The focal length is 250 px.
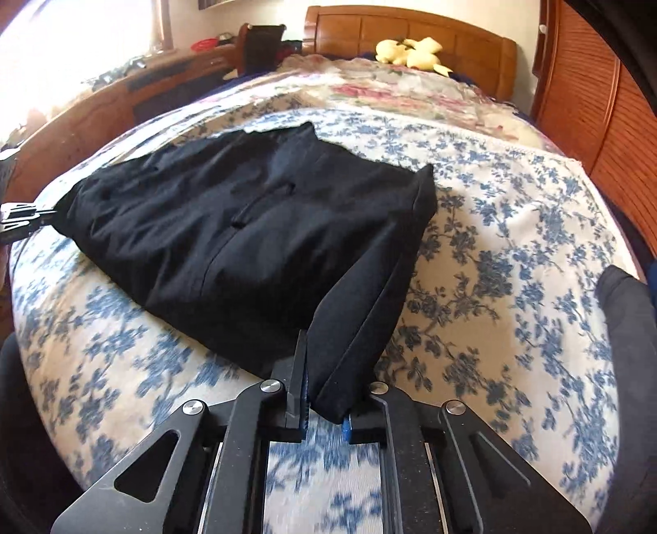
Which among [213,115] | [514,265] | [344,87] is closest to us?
[514,265]

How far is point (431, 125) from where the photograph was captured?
48.3 centimetres

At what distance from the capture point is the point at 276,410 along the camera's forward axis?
0.072m

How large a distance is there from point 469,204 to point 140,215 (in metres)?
0.391

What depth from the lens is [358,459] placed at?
0.116 meters

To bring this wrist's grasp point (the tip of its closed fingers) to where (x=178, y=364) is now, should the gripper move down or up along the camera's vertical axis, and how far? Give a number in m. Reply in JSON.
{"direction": "down", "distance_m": 0.030}

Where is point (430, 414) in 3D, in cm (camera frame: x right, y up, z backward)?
(3.5, -4.6, -6.7)

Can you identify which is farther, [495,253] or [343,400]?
[495,253]

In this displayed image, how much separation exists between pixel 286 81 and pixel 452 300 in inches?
44.21

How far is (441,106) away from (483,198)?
0.651 m

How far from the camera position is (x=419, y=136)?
17.11 inches

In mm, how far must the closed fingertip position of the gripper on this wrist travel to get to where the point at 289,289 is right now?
42

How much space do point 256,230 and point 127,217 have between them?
0.540 feet

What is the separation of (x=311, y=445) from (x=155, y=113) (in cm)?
163.8

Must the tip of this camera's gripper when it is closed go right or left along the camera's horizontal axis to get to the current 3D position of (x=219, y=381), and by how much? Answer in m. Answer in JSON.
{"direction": "left", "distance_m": 0.069}

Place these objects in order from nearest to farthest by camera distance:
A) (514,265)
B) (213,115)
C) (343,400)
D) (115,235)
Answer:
(343,400) < (115,235) < (514,265) < (213,115)

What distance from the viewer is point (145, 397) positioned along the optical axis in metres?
0.131

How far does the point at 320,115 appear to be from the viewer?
0.514 metres

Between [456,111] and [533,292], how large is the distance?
76.7 cm

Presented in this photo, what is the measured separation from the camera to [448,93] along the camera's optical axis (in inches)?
35.09

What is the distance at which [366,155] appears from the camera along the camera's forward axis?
1.216 ft

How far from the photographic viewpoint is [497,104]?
2.940 feet

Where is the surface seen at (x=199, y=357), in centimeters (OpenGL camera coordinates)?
(-8.7, -6.1, -15.9)

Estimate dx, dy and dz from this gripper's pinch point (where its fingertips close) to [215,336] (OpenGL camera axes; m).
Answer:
(-0.071, -0.006, -0.025)

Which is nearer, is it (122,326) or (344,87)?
(122,326)

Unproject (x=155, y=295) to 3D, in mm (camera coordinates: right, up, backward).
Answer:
(-129, -18, -166)
